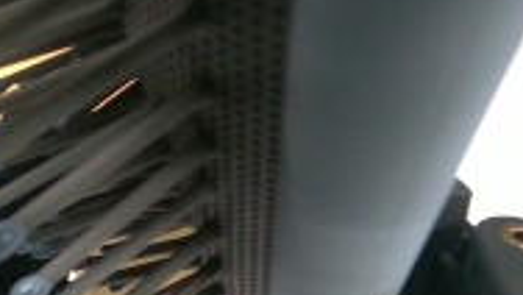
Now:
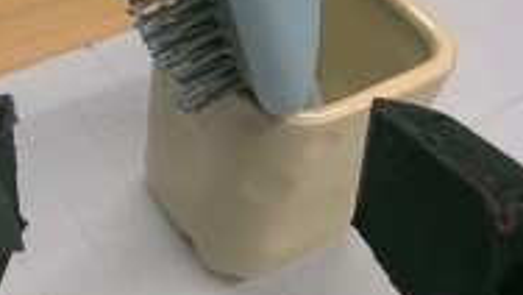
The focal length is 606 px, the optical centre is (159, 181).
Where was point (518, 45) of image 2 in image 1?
[501, 187]
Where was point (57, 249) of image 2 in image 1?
out of view
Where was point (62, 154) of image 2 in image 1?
out of view
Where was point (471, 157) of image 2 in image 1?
on the gripper
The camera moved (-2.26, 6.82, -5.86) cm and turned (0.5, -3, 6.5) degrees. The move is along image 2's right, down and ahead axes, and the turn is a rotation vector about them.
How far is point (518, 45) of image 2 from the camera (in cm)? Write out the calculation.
In image 1: (501, 187)
Lens distortion: small
Without the rotation = (501, 187) rotated by (-0.5, 3, -6.5) degrees = (543, 151)
Disparity in y = 151 − 45 = 106 px
Pixels from centre = 151 − 181 = -30 px
Depth = (focal length × move down − pixels from centre × move ahead) / disparity = (606 × 6.82 − (-30) × (-5.86)) / 106 = (4132.92 − 175.8) / 106 = 3957.12 / 106 = 37.3 cm
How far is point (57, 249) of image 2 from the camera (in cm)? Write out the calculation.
In image 1: out of view, so can't triangulate
Depth ≈ 26.3 cm
